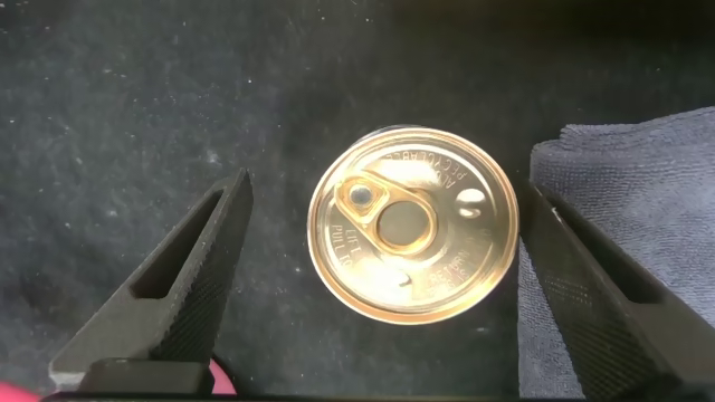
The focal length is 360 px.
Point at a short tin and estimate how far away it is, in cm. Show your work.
Position in the image: (413, 223)
Edge pixels: (307, 225), (516, 225)
Size in pixels = 516 - 307 = 209 px
True size ≈ 6.5 cm
Distance = focal length * true size / size in pixels = 360 * 6.5 / 209 = 11.2 cm
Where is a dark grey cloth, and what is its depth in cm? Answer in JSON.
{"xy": [650, 199], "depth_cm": 11.9}
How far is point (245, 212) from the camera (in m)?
0.125
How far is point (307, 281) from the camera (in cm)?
16.1
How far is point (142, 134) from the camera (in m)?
0.144
